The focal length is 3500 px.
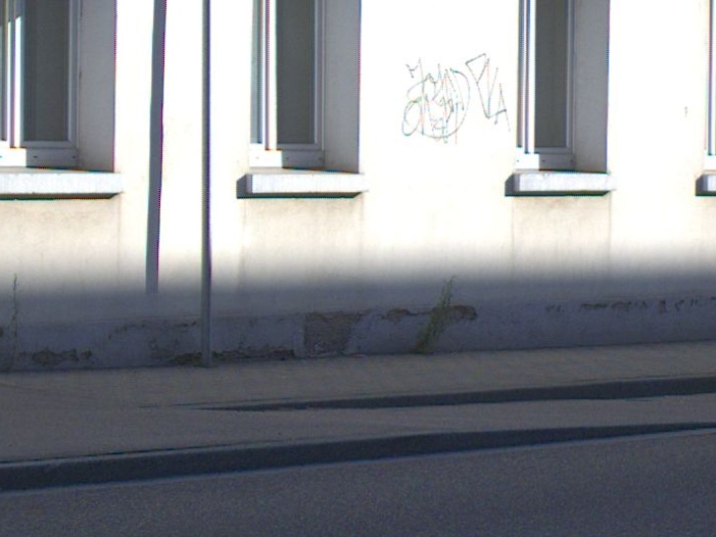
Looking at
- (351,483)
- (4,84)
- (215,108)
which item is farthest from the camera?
(215,108)

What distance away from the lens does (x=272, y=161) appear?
21300mm

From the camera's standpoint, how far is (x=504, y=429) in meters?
17.2

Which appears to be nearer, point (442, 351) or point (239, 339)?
point (239, 339)

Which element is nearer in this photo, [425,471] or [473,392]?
[425,471]

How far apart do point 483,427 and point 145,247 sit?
3.52 metres

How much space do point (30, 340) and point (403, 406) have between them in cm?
218

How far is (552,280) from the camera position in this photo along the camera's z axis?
23471 mm

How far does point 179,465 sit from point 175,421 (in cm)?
202

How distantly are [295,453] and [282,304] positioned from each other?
5.77m

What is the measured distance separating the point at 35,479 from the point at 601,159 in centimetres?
1041

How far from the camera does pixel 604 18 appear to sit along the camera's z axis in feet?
79.5

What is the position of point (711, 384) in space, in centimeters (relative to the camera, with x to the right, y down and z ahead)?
(217, 71, 2149)

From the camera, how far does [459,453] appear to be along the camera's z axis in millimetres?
16413

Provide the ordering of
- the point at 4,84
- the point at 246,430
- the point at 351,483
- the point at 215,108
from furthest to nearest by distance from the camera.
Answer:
the point at 215,108 → the point at 4,84 → the point at 246,430 → the point at 351,483

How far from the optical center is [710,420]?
18.8 meters

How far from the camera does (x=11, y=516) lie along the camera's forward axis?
13.7 m

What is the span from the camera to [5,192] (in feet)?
64.4

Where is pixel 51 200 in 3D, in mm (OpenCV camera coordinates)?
(-1738, -384, 19918)

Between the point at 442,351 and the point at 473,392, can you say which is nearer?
the point at 473,392

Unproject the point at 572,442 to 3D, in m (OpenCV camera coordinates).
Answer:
(1.05, 0.84, 17.12)

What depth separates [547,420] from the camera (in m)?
18.6

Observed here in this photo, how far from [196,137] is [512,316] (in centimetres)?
317
